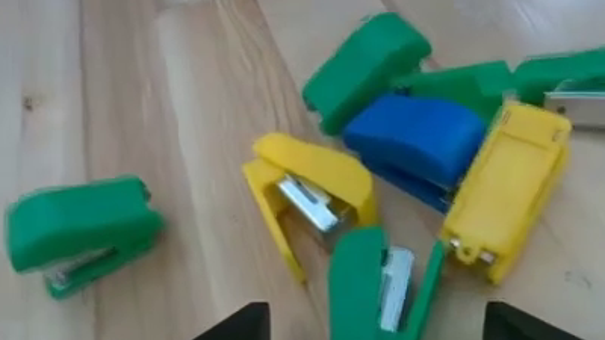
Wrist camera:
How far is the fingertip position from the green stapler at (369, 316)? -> approximately 0.8 centimetres
